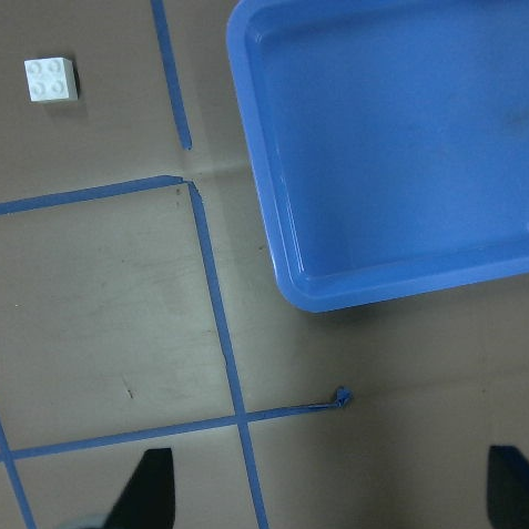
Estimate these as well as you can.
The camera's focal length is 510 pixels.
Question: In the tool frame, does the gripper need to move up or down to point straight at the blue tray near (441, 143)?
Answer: up

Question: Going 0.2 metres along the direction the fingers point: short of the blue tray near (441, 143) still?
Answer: yep

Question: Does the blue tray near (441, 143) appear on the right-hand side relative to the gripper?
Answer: yep

